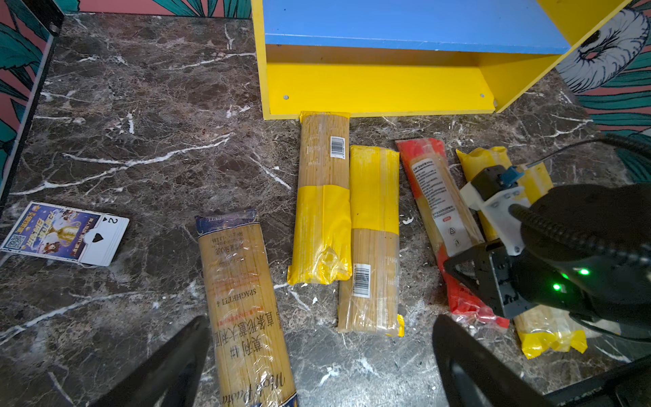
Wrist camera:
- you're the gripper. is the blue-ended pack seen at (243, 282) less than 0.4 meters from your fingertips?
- yep
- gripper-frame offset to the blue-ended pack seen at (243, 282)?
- 0.091 meters left; 0.121 meters down; 0.139 meters forward
